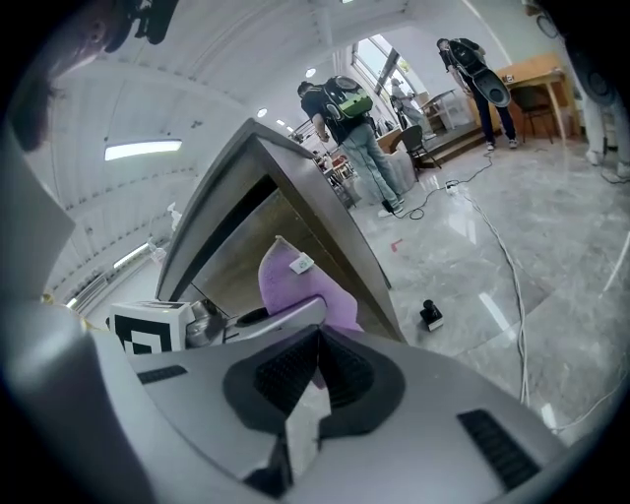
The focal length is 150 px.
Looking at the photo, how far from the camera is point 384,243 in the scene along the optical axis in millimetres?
1147

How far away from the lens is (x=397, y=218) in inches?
52.75

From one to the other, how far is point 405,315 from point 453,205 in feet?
3.393

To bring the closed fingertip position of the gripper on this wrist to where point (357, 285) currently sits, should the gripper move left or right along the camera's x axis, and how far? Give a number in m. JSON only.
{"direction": "right", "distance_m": 0.077}

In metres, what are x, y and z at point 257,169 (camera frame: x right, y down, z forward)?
(-0.082, -0.112, 0.178)

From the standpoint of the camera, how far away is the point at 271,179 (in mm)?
184

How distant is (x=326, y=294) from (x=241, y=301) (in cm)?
26.9

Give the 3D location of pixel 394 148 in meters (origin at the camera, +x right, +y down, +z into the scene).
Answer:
(1.071, -1.465, 1.705)

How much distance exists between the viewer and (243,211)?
0.213m

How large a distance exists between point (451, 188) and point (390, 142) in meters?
1.403

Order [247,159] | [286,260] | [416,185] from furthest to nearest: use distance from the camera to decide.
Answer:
[416,185], [247,159], [286,260]

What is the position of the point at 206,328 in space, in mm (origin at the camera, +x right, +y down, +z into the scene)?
(-95, 65, 101)

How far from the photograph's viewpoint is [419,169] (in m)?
2.091

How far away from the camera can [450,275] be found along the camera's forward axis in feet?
1.938

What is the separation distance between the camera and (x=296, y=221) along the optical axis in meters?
0.211

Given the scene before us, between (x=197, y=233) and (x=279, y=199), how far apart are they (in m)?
0.192

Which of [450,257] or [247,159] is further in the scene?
[450,257]

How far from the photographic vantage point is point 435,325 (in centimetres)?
44.9

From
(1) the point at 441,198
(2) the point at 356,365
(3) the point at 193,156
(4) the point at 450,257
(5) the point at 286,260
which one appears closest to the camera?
(2) the point at 356,365

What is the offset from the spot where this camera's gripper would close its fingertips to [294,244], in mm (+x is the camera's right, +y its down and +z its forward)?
(-29, -65, 124)

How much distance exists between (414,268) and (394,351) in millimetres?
880

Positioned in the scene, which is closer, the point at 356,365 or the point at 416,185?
the point at 356,365

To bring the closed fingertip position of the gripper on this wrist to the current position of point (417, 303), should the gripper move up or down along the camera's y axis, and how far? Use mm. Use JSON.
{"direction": "down", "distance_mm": 188}

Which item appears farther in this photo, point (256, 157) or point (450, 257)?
point (450, 257)

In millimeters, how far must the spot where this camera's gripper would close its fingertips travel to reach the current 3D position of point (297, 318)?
29

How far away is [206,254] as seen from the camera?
0.889ft

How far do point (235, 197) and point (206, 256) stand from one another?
0.164m
